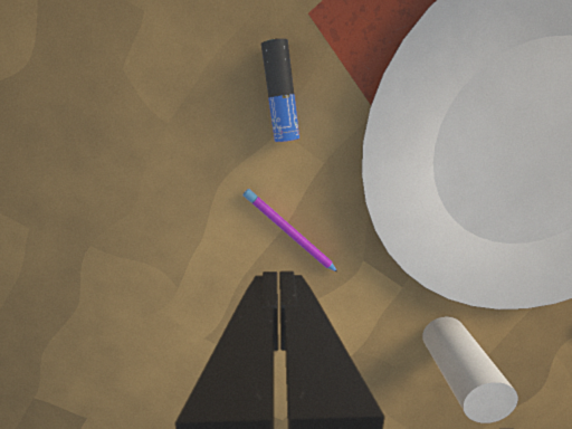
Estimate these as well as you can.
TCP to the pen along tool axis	127mm.
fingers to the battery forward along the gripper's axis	121mm.
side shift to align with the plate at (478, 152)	Right: 152mm.
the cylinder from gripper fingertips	195mm.
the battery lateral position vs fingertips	Right: 3mm.
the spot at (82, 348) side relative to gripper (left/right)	Left.
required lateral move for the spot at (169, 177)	Left.
